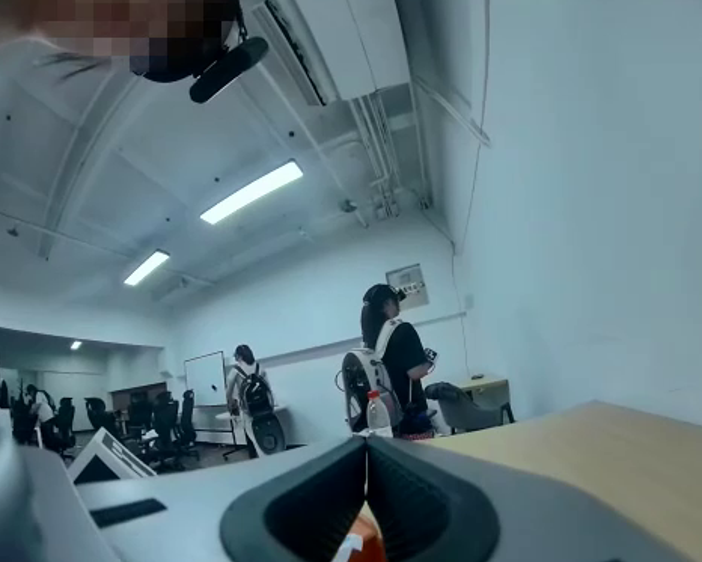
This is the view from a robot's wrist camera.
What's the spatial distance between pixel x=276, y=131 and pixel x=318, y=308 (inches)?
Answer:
It comes to 85.9 in.
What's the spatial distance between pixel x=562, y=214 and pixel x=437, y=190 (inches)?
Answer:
It comes to 87.5 in.
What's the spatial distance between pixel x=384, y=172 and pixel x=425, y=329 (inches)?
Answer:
It comes to 74.5 in.
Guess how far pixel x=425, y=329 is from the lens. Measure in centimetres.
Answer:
Close to 262.1 cm.
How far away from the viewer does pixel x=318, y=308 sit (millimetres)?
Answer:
Close to 3156 mm.
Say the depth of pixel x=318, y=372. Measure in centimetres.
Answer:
About 295.5 cm.
